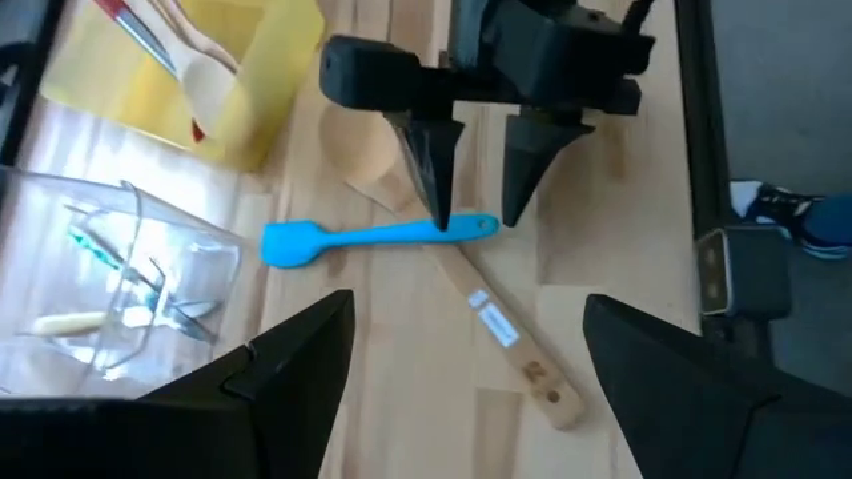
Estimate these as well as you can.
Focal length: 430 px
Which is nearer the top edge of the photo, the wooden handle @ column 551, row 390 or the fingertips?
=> the fingertips
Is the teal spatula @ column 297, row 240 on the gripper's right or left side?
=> left
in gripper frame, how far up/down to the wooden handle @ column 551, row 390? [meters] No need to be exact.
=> 0.12 down
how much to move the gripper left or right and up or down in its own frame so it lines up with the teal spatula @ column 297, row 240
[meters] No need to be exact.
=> 0.12 left, 0.06 down
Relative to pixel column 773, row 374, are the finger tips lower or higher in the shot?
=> higher
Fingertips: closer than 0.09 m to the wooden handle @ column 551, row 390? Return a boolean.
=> false
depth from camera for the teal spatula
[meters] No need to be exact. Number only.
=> 0.35
